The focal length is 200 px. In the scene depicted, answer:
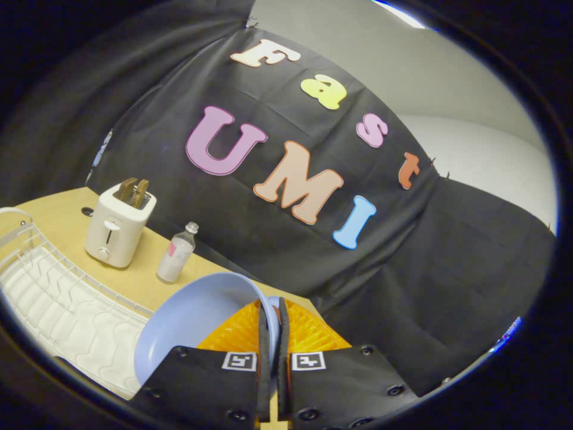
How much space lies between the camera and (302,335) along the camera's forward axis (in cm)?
7.8

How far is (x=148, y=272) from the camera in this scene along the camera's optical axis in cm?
41.6

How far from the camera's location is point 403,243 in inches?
45.48

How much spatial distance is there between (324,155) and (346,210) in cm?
34.3

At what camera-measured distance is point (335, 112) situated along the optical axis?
2.887 feet

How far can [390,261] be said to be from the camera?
44.81 inches

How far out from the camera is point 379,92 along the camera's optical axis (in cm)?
196.1

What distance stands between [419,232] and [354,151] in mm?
776

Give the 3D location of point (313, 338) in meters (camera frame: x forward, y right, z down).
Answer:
(0.074, 0.014, 0.066)

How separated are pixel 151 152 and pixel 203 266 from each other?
1.966 ft

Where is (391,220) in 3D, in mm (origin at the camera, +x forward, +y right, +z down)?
(1102, 659, 30)

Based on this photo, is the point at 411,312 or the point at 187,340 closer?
the point at 187,340

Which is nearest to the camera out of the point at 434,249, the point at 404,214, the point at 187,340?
the point at 187,340

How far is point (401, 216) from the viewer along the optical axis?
1.115 meters

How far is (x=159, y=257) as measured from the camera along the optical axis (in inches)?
20.06

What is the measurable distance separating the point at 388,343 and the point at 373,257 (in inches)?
24.43

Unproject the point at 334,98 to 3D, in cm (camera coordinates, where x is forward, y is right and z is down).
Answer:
(86.6, 27.4, -73.0)

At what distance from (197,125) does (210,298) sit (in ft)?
2.637

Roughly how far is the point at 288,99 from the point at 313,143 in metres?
0.284

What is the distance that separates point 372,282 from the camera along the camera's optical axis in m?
1.123

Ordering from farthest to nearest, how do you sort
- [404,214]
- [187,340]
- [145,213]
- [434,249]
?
[404,214], [434,249], [145,213], [187,340]

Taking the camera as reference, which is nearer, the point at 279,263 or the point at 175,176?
the point at 175,176
